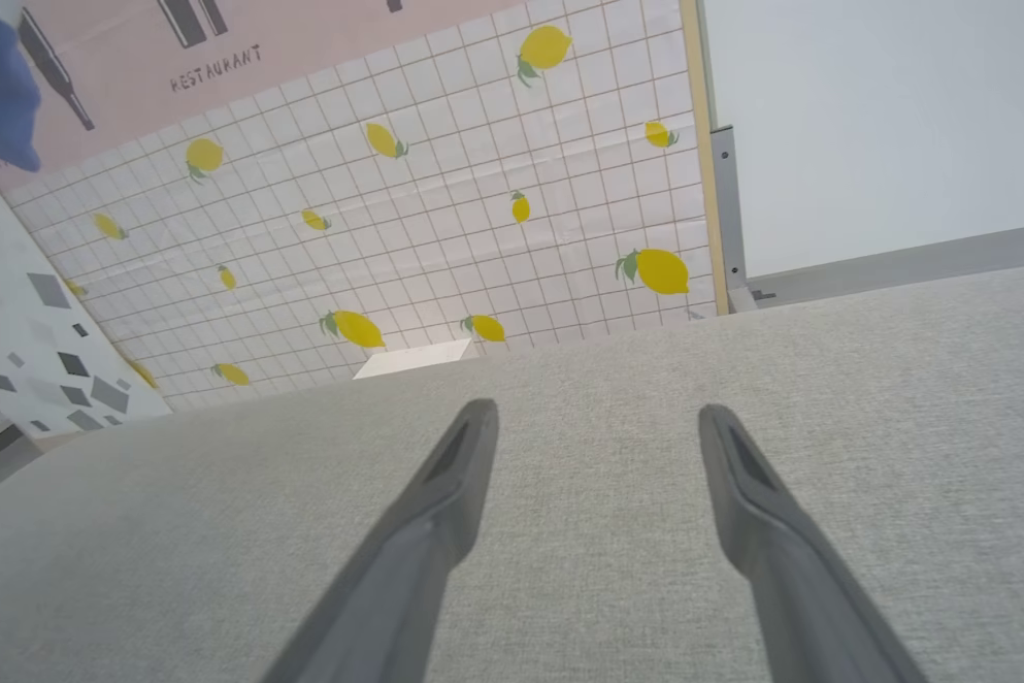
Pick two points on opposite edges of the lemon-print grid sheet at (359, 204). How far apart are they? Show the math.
Real span ~ 46.5 cm
Endpoints: (336, 66), (384, 350)
Span in the image = sqrt((384 - 336)**2 + (350 - 66)**2) = 288 px
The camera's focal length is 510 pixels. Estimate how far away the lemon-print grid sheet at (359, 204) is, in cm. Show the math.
Depth = focal length * real span / span in the image = 510 * 46.5 / 288 = 82.3 cm
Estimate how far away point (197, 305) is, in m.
0.956
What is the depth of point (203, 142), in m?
0.780
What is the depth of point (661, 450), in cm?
24.2
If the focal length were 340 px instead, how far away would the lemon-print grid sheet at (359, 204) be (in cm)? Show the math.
Depth = focal length * real span / span in the image = 340 * 46.5 / 288 = 54.9 cm
